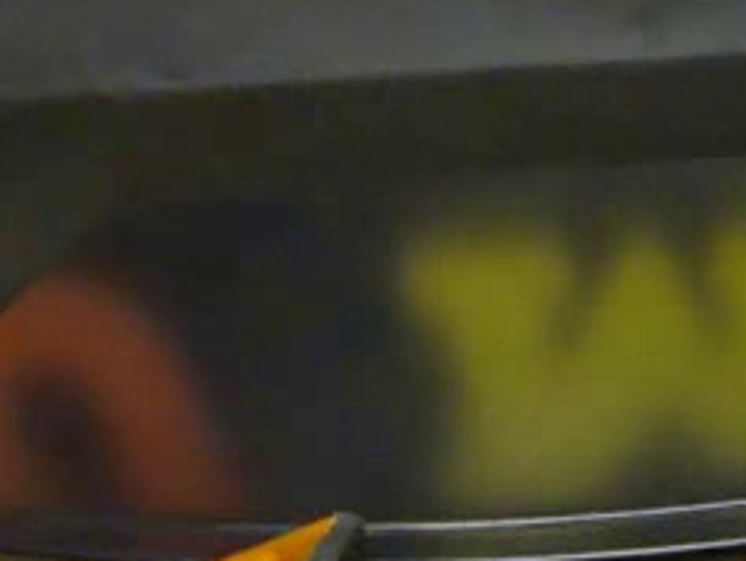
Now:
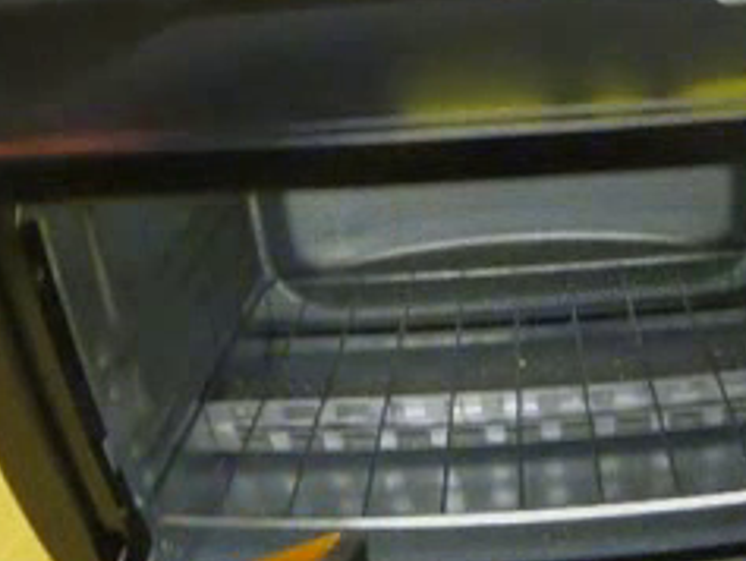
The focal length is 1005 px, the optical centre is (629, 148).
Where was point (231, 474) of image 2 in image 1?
out of view
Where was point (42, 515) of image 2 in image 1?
out of view
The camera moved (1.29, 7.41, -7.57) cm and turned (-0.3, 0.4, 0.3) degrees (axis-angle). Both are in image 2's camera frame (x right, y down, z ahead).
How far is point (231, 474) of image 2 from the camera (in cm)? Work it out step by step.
In image 1: out of view, so can't triangulate
Depth ≈ 31.2 cm
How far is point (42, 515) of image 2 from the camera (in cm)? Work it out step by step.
In image 1: out of view, so can't triangulate
Depth ≈ 24.4 cm
